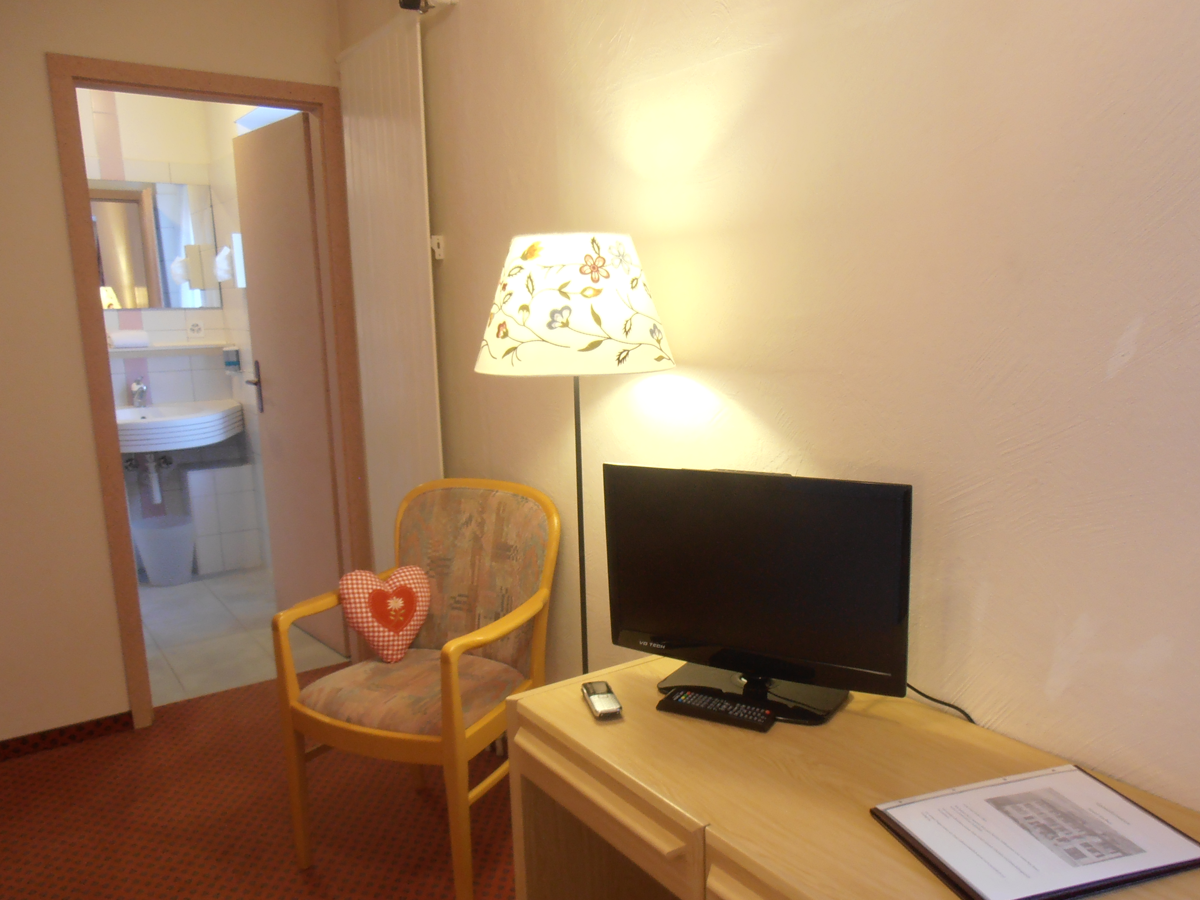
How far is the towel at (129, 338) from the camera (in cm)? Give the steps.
Edge pixels: (110, 339), (149, 338)
Physical size ≈ 19.0 cm
Size in pixels = sqrt((149 - 110)^2 + (339 - 338)^2) = 39 px
Focal length ≈ 940 px
Distance from the camera = focal length * physical size / size in pixels = 940 * 19.0 / 39 = 457.9 cm
